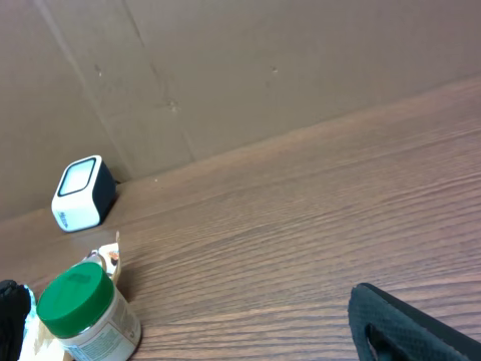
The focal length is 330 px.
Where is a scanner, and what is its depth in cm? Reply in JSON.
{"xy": [82, 191], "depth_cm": 56.9}
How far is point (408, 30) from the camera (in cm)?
49.4
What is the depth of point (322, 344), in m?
0.25
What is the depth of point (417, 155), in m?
0.40
